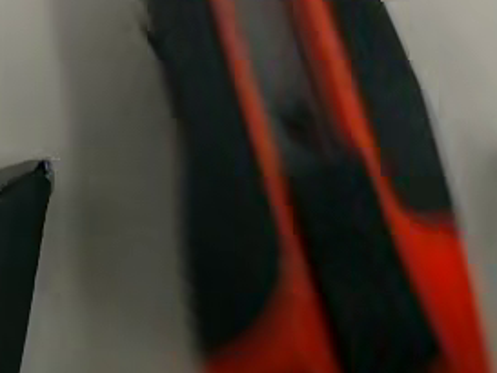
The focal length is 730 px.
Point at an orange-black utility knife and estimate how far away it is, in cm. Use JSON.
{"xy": [337, 324], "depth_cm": 7.5}
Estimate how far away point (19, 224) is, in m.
0.088
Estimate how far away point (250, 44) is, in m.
0.089
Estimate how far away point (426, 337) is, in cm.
7.6
